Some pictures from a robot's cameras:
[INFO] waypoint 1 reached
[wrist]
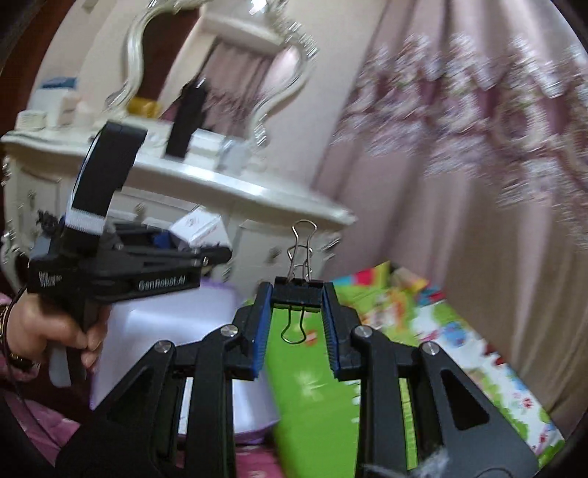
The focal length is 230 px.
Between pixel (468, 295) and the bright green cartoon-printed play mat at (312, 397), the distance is 59 cm.
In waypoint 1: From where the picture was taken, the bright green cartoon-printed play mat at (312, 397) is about 27 cm away.
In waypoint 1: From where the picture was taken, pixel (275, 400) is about 24 cm away.
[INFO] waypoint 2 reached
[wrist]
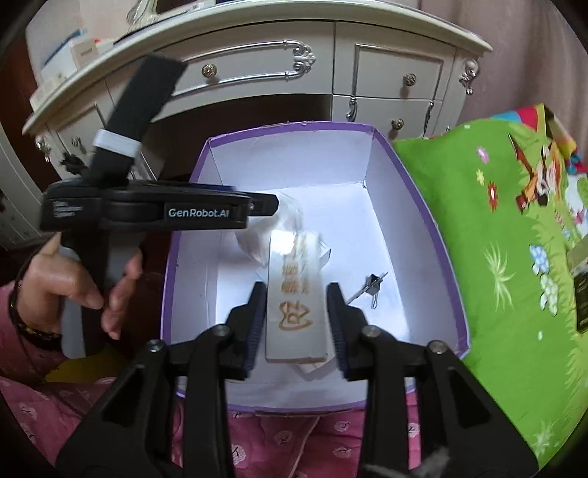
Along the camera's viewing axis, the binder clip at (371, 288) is 27 cm out.
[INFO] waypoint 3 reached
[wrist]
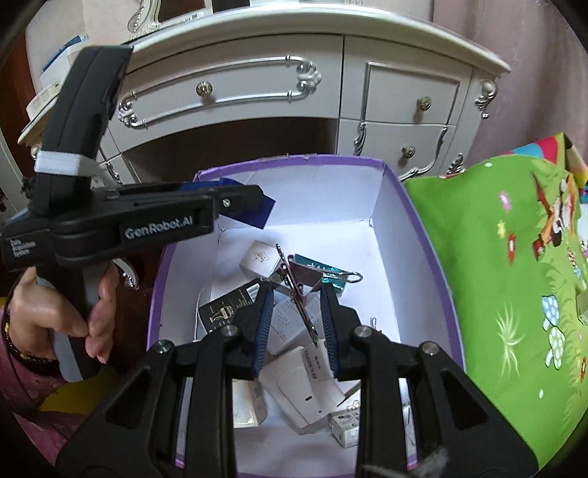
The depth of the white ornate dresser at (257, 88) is 32 cm.
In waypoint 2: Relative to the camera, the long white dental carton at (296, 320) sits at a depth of 10 cm.
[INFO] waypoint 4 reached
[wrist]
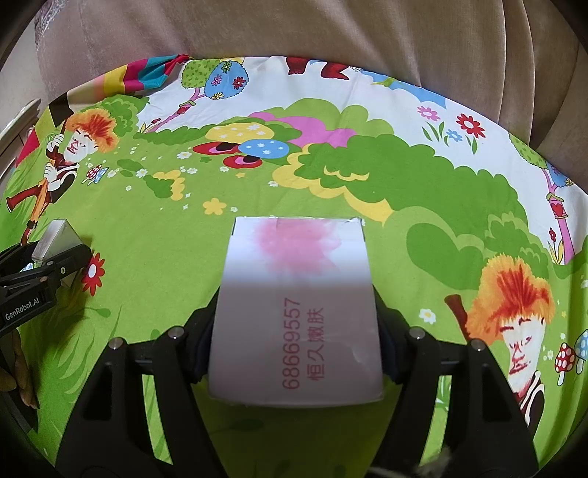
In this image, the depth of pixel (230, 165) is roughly 20 cm.
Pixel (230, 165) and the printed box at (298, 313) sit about 17 cm from each other.
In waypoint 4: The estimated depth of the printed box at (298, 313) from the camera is 8 cm.
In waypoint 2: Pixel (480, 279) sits 15 cm from the camera.
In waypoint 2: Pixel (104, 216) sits 8 cm from the camera.
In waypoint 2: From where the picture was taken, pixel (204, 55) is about 29 cm away.
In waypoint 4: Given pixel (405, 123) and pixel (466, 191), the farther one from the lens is pixel (405, 123).
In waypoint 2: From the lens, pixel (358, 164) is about 34 cm away.
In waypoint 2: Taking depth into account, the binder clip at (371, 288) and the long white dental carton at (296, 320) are 20 cm apart.
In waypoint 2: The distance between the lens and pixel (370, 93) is 36 cm.
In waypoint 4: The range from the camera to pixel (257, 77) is 30 cm.
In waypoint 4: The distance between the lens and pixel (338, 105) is 26 cm.
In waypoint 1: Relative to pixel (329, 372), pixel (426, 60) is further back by 28 cm.
